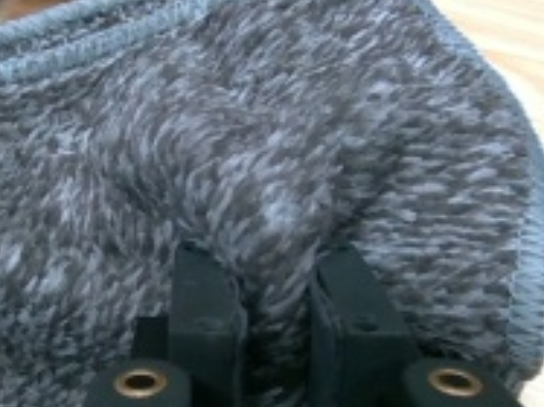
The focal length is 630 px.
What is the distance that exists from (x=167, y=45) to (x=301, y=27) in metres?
0.03

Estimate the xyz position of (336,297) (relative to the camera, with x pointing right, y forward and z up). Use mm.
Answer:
(8, 83, -12)

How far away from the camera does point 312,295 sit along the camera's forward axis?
87 millimetres

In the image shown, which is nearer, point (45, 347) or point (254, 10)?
point (45, 347)

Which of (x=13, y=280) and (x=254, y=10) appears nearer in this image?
(x=13, y=280)

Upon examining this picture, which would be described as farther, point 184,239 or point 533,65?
point 533,65

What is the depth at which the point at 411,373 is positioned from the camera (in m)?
0.07

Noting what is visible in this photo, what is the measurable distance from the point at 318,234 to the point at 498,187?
3.0 cm

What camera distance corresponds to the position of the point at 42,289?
9.4cm

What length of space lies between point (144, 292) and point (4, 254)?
0.92 inches

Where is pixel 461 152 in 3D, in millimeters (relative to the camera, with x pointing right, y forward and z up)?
(30, 105, 8)

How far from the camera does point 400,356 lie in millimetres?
76

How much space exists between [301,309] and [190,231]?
0.02 m

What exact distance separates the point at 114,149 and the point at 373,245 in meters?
0.05

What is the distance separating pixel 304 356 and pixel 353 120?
0.131ft

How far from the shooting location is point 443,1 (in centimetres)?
25.4

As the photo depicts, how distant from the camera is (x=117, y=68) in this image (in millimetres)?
125

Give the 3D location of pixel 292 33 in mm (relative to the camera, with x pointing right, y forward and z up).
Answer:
(4, 127, 33)

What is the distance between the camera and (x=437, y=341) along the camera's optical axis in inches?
3.72

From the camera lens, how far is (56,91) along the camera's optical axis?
122 mm

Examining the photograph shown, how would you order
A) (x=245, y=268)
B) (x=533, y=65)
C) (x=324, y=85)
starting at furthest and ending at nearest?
(x=533, y=65)
(x=324, y=85)
(x=245, y=268)

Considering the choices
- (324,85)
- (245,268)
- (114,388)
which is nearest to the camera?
(114,388)

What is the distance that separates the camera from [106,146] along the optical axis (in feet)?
0.36
